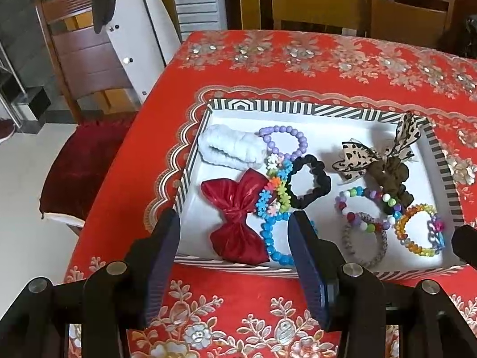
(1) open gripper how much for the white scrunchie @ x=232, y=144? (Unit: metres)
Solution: Probably around 0.046 metres.
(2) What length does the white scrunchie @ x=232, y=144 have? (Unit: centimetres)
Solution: That's around 8.7 centimetres.
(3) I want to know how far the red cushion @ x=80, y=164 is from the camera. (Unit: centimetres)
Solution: Roughly 80.0 centimetres.
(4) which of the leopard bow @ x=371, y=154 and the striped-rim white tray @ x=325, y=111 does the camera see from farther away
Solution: Farther: the striped-rim white tray
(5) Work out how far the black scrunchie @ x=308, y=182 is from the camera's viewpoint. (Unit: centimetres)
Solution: About 32.4 centimetres from the camera.
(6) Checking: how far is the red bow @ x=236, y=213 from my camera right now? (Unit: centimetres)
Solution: 28.2 centimetres or so.
